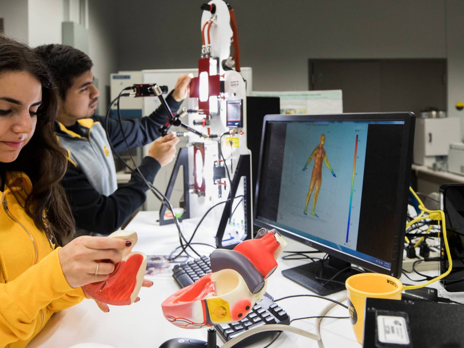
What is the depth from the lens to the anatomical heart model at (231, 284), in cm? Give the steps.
Edges: (276, 231), (181, 327)
True size parallel to the image plane ≈ 21.6 cm
Size in the image = sqrt((276 - 181)^2 + (327 - 231)^2) = 135 px
Focal length ≈ 410 px
Distance = focal length * true size / size in the image = 410 * 21.6 / 135 = 65.6 cm
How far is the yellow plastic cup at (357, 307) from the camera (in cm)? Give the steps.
Edges: (362, 273), (362, 344)
True size parallel to the image plane ≈ 13.5 cm
Size in the image = 344 - 273 = 71 px
Distance = focal length * true size / size in the image = 410 * 13.5 / 71 = 78.0 cm
